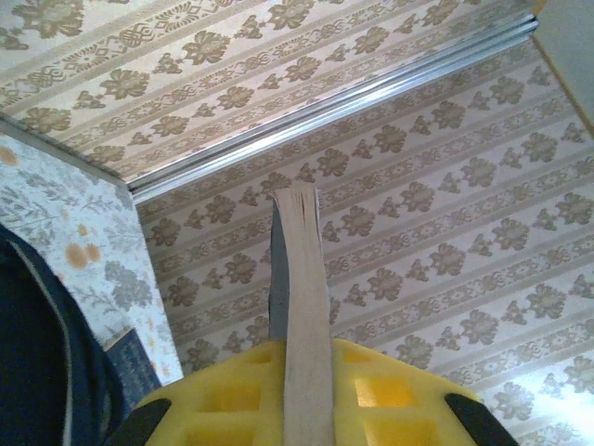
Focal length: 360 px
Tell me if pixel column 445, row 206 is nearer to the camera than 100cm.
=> yes
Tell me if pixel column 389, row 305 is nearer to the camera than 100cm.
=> yes
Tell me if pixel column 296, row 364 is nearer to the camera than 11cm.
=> yes
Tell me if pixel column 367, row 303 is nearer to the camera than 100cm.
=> yes
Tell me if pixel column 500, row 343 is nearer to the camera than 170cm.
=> yes
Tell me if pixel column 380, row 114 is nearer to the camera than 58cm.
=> no
